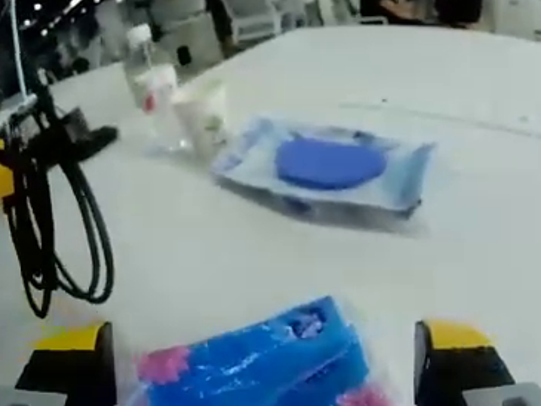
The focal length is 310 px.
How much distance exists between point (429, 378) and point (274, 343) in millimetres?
104

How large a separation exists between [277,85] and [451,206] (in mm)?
396

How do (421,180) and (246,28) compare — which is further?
(246,28)

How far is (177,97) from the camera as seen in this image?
35.0 cm

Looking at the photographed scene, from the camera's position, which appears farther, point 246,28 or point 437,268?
point 246,28

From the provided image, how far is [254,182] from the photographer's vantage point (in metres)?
0.290

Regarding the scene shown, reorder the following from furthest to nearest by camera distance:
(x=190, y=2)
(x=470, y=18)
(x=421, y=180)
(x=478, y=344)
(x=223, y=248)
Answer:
(x=190, y=2), (x=470, y=18), (x=223, y=248), (x=421, y=180), (x=478, y=344)

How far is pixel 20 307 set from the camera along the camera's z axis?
23.3 centimetres

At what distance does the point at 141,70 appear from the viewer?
345 mm

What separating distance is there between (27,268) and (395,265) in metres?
0.247

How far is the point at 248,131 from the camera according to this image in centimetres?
34.5

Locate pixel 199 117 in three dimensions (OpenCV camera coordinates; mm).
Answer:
(-78, -93, 330)

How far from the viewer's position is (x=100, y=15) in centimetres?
387.5

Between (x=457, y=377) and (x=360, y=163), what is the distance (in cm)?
22.3

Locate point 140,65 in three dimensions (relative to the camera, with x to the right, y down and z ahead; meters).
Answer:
(-0.163, -0.171, 0.344)

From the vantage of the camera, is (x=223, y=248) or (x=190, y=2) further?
(x=190, y=2)

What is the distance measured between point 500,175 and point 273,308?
0.750 ft

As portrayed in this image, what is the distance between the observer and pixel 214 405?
0.138m

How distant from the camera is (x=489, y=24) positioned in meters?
1.904

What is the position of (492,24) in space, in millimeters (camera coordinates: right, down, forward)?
(1942, -1508, 1877)

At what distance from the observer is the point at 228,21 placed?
2822mm

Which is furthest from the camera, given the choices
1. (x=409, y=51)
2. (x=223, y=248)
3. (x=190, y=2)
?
(x=190, y=2)

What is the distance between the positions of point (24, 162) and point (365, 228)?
240 mm
